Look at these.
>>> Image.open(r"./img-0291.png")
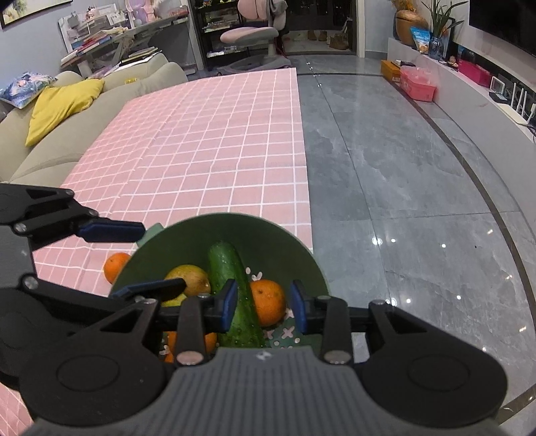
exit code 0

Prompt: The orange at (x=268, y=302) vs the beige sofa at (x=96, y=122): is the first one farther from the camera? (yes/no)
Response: No.

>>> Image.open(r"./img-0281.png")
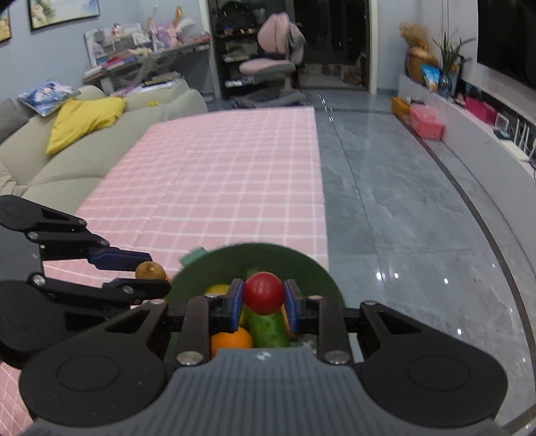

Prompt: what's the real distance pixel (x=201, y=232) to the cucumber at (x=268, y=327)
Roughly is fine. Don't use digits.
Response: Twenty-five centimetres.

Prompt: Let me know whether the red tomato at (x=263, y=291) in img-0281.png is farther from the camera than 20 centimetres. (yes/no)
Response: No.

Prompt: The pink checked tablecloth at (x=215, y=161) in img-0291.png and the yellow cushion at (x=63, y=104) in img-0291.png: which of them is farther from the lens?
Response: The yellow cushion.

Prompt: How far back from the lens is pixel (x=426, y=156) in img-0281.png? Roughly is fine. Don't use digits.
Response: One hundred thirty-two centimetres.

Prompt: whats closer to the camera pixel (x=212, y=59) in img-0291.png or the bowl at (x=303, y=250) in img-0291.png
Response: The bowl at (x=303, y=250) in img-0291.png.

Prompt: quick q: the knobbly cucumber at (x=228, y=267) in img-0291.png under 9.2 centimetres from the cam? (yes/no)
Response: No.

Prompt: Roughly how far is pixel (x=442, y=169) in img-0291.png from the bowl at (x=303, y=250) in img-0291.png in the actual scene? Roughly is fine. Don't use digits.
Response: One hundred ten centimetres.

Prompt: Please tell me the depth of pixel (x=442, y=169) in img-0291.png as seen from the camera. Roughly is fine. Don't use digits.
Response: Ninety-three centimetres.

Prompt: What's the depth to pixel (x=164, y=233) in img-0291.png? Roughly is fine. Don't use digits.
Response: Twenty-four centimetres.

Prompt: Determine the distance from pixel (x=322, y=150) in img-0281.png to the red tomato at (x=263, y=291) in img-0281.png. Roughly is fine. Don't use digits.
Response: One hundred forty-three centimetres.

